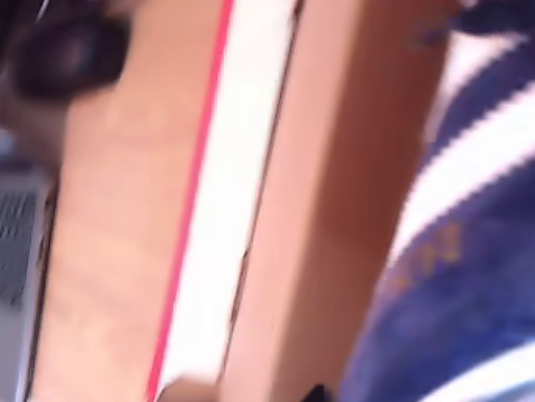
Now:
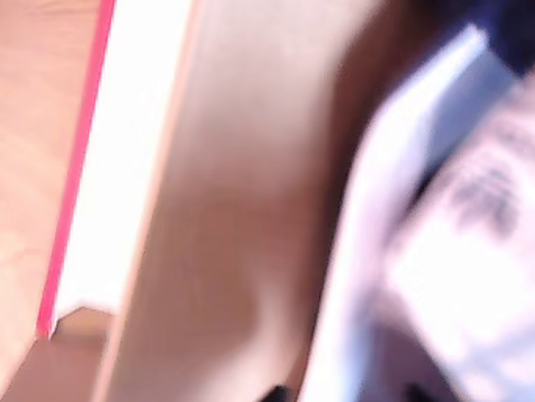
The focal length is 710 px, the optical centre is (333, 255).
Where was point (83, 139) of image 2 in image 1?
[184, 241]
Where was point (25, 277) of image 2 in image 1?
[120, 354]
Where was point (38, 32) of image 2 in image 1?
[128, 155]
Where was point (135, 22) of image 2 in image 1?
[224, 153]
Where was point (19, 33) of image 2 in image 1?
[111, 156]
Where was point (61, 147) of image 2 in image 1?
[151, 246]
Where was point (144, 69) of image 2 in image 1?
[230, 186]
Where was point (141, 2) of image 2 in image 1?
[229, 138]
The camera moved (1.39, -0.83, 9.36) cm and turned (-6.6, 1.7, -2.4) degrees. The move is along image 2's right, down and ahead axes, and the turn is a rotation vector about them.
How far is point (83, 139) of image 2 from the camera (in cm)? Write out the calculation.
Same point in image 1: (184, 241)
Lens distortion: small
Corrected for the turn = (184, 241) rotated by (6.6, -1.7, 2.4) degrees = (163, 151)
Parallax in x = 163 − 83 = 80 px
Pixels from centre = 163 − 333 = -170 px
Depth = (focal length × move right − pixels from centre × move ahead) ÷ parallax = (710 × 1.39 − (-170) × 9.36) ÷ 80 = (986.9 − (-1591.2)) ÷ 80 = 2578.1 ÷ 80 = 32.2 cm
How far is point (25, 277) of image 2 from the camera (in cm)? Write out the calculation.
Same point in image 1: (120, 354)
Lens distortion: small
Corrected for the turn = (120, 354) rotated by (6.6, -1.7, 2.4) degrees = (97, 263)
Parallax in x = 97 − 25 = 72 px
Pixels from centre = 97 − 333 = -236 px
Depth = (focal length × move right − pixels from centre × move ahead) ÷ parallax = (710 × 1.39 − (-236) × 9.36) ÷ 72 = (986.9 − (-2208.96)) ÷ 72 = 3195.86 ÷ 72 = 44.4 cm
